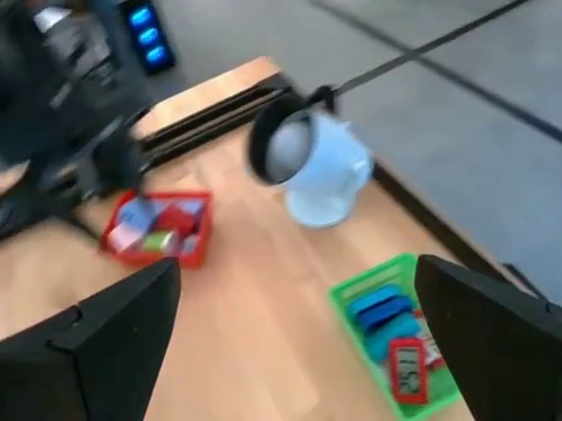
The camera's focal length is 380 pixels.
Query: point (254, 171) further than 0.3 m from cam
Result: Yep
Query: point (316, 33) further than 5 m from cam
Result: Nope
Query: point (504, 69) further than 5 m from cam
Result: Nope
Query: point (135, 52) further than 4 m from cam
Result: Nope
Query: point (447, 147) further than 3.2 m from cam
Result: Nope
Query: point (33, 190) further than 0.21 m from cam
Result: Yep
